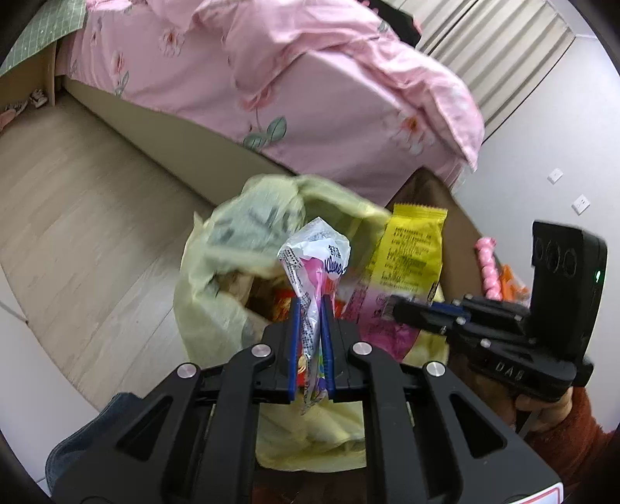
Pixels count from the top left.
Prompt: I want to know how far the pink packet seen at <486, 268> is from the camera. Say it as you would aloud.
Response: two hundred ninety-three millimetres

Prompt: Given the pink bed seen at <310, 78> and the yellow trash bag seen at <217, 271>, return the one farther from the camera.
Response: the pink bed

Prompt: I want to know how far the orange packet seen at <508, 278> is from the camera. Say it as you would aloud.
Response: two hundred ninety-one millimetres

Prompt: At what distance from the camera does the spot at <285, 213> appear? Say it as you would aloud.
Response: one hundred sixty-two millimetres

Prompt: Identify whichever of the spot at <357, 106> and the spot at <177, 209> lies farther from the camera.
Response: the spot at <177, 209>

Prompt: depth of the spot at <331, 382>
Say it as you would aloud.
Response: sixty-five millimetres

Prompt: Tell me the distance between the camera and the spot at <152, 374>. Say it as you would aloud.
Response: four hundred thirty-five millimetres

